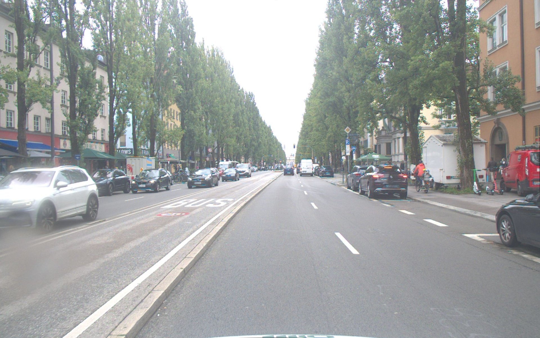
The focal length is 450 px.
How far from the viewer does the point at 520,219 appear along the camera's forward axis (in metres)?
8.65

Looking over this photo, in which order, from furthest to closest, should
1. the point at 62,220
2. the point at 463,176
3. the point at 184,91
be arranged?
the point at 184,91 > the point at 463,176 > the point at 62,220

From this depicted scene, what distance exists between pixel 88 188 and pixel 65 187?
129 centimetres

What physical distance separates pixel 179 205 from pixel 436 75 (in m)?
13.2

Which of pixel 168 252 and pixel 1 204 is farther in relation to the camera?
pixel 1 204

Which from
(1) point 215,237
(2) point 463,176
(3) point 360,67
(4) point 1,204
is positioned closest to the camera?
(1) point 215,237

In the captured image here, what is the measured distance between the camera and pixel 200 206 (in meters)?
16.2

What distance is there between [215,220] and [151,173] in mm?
22071

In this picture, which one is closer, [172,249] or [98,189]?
[172,249]

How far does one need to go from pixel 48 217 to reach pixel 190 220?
11.5 ft

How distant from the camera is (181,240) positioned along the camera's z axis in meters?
8.94

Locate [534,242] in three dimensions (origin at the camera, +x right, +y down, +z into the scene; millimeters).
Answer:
(4755, 1318, 8302)

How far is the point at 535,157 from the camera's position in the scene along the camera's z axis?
64.3 ft

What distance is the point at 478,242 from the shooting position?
9.47 metres

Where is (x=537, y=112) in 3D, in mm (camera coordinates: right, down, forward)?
(16475, -3190, 28454)

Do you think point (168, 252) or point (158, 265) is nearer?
point (158, 265)

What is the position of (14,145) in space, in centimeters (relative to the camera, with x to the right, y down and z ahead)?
(-2046, -156, 3569)

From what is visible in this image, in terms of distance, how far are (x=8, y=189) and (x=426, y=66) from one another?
18.5 metres

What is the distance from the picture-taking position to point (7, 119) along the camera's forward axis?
36.7m

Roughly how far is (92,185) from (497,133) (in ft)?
98.7

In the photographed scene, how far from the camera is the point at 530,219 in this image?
8.35 meters

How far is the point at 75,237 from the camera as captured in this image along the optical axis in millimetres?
9537

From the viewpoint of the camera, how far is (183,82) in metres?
68.9
